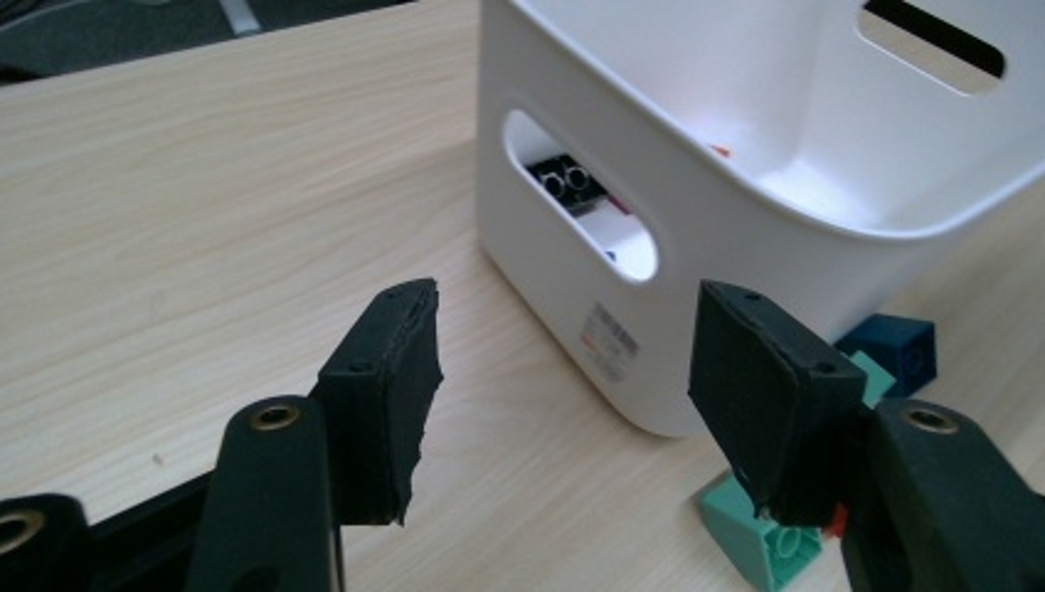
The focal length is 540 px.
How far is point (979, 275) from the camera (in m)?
0.334
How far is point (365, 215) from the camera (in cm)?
30.7
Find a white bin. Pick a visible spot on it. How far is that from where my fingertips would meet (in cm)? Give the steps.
Where the fingertips would meet: pixel (567, 331), depth ≈ 11.4 cm
White bin: pixel (876, 156), depth ≈ 33.0 cm
Ahead = object depth − fingertip depth = 33.0 − 11.4 = 21.6 cm
Right of the fingertips ≈ 21.0 cm
Down from the fingertips ≈ -9.4 cm
Distance = √(ahead² + right² + down²) = √(21.6² + 21.0² + (-9.4)²) = 31.6 cm
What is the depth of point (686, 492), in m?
0.232
